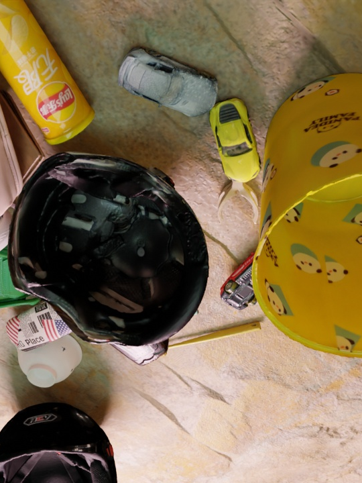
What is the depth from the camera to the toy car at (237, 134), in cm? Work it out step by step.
Edges: (223, 100), (247, 182)
Actual size across the line of sight ≈ 10.4 cm
Size in the image = √((247 - 223)² + (182 - 100)²) = 85 px
Focal length ≈ 620 px
Distance from the camera = focal length · actual size / size in the image = 620 · 10.4 / 85 = 75.9 cm
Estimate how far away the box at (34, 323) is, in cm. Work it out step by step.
Edges: (10, 341), (59, 315)
Actual size across the line of sight ≈ 8.8 cm
Size in the image = √((59 - 10)² + (341 - 315)²) = 55 px
Distance from the camera = focal length · actual size / size in the image = 620 · 8.8 / 55 = 99.2 cm
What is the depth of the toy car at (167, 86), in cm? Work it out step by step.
Edges: (121, 63), (216, 101)
Actual size across the line of sight ≈ 12.1 cm
Size in the image = √((216 - 121)² + (101 - 63)²) = 102 px
Distance from the camera = focal length · actual size / size in the image = 620 · 12.1 / 102 = 73.5 cm
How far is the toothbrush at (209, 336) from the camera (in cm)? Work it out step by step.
Edges: (168, 346), (260, 324)
Actual size across the line of sight ≈ 15.4 cm
Size in the image = √((260 - 168)² + (346 - 324)²) = 95 px
Distance from the camera = focal length · actual size / size in the image = 620 · 15.4 / 95 = 100.5 cm
